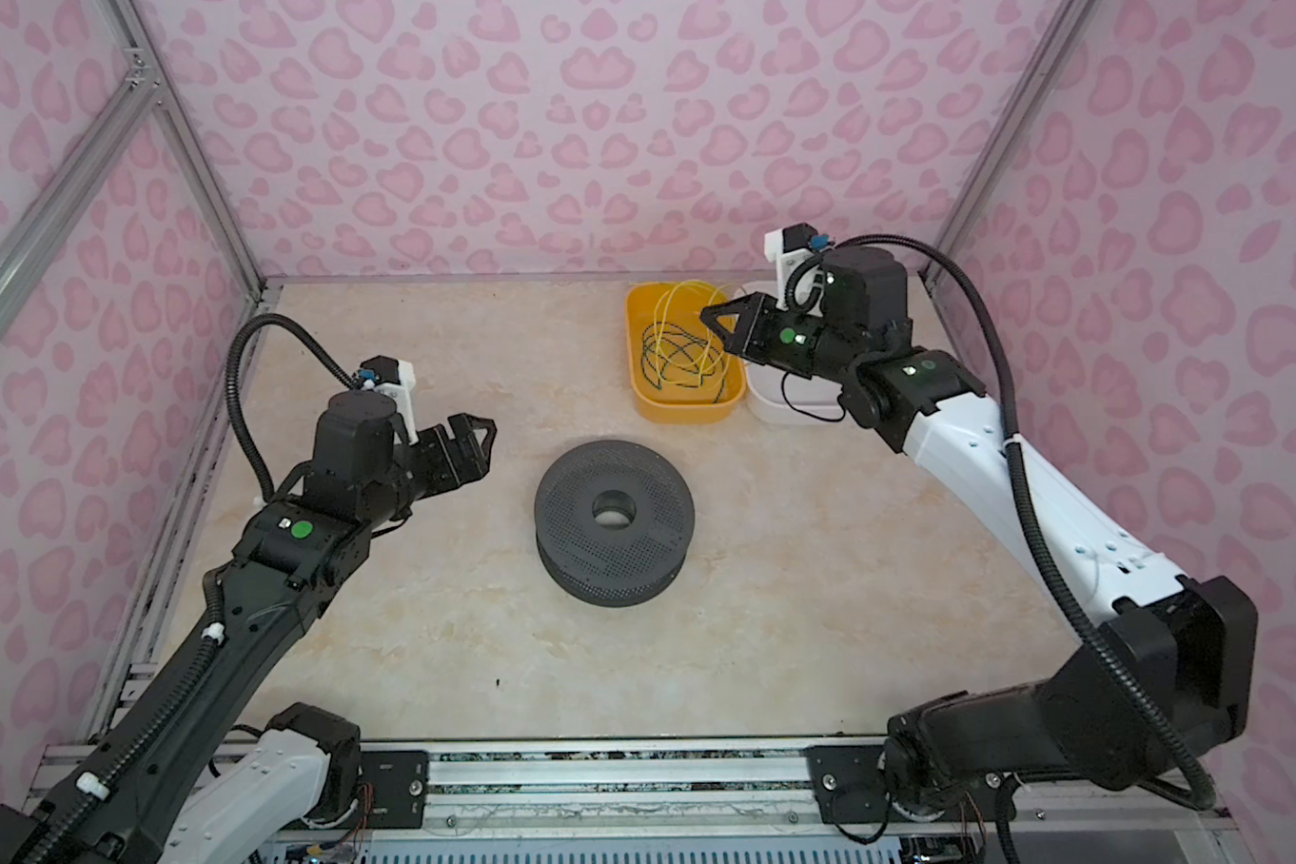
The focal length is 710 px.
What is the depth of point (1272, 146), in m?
0.689
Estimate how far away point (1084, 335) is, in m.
0.937
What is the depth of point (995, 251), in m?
1.109
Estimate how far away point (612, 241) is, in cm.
121.4
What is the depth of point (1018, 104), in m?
0.997
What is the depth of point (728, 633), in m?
0.856
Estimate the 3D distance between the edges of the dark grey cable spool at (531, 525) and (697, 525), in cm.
20.3
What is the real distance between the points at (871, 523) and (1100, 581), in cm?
52.6
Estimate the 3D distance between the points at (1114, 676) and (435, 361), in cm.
90.2
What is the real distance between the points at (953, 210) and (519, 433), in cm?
79.0
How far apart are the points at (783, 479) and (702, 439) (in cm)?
12.2
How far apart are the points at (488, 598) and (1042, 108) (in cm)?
100.0
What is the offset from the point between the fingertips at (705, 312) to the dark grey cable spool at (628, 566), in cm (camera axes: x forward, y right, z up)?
4.0, -8.2, -29.7
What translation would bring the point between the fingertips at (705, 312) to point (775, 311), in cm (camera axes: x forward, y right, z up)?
-9.1, 5.0, -0.2
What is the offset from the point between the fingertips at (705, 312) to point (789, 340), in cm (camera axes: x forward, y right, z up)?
-11.4, 5.7, -3.1
